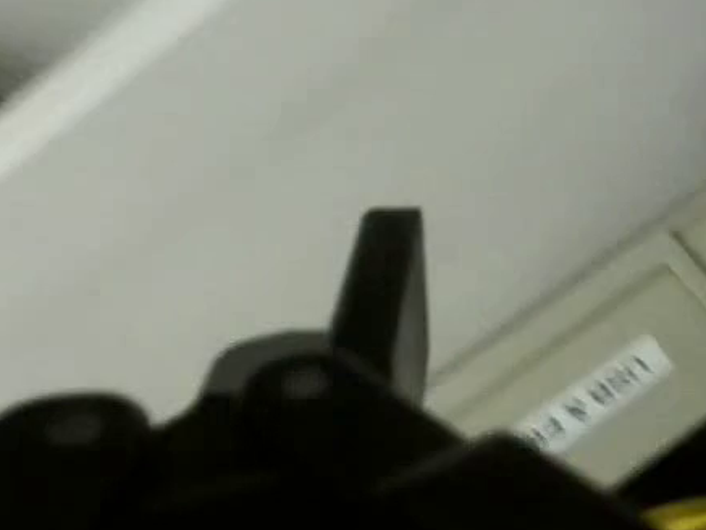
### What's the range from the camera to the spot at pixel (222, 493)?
11.6 centimetres

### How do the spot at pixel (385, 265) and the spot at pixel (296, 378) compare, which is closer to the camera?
the spot at pixel (296, 378)

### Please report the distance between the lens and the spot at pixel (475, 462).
9.3 centimetres

